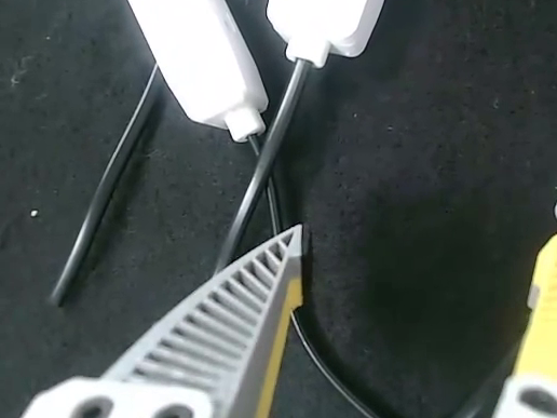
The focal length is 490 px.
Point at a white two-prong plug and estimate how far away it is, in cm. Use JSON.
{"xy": [194, 39], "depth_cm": 13.8}
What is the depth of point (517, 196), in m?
0.138
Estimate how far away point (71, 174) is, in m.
0.172
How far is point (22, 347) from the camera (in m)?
0.166
